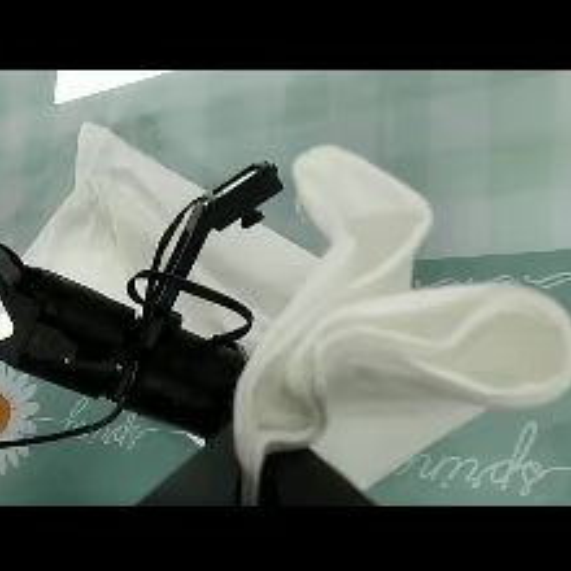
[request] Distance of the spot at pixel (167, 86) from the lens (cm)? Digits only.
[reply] 55.7
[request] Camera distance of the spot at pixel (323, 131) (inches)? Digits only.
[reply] 18.8
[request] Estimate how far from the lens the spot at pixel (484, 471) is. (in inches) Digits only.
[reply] 15.0
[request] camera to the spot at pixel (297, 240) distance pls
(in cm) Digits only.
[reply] 47.0
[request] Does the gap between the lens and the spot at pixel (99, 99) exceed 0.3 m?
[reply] yes
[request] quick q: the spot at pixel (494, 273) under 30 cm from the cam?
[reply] no
